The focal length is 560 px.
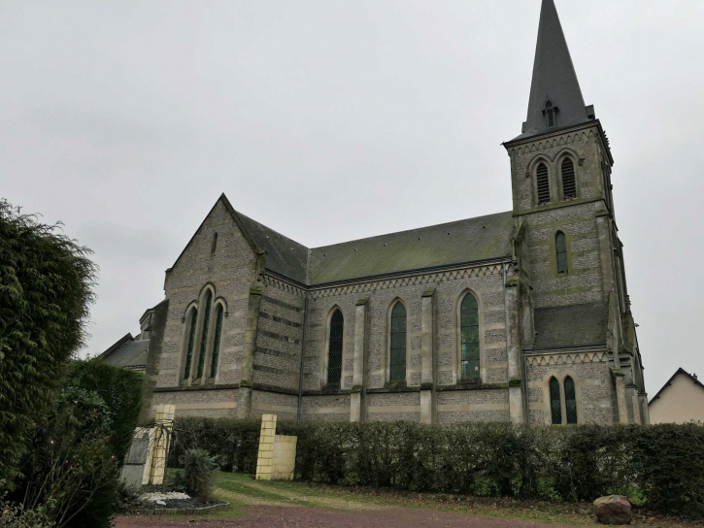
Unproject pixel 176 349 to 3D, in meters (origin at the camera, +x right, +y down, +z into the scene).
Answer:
(-9.73, 4.76, 31.17)

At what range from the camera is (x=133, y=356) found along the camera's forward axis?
132 feet

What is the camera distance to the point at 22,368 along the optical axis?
26.3 feet

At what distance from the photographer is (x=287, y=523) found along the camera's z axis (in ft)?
40.1

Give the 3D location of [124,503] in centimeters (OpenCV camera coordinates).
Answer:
(-519, 547, 1286)

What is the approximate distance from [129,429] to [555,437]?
39.2ft

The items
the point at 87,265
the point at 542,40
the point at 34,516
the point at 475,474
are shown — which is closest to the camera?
the point at 34,516

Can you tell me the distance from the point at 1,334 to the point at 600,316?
24.7m

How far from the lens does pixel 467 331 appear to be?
28.0m

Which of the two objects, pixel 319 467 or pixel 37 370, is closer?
pixel 37 370

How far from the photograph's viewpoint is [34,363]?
8.29 meters

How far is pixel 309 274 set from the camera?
3519 centimetres

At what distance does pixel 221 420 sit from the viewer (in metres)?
23.3

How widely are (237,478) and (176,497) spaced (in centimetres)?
618

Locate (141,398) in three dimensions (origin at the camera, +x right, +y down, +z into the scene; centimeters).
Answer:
(-525, 335, 1403)

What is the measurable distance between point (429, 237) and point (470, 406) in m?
11.0

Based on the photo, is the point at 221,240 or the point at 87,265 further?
the point at 221,240

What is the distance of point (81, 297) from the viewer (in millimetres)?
9231

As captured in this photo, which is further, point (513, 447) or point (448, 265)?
point (448, 265)

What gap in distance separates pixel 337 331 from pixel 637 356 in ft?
52.3

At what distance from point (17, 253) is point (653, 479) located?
52.5ft

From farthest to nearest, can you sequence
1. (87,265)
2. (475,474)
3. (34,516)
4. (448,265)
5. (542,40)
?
1. (542,40)
2. (448,265)
3. (475,474)
4. (87,265)
5. (34,516)

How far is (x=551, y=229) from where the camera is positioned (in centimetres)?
3010
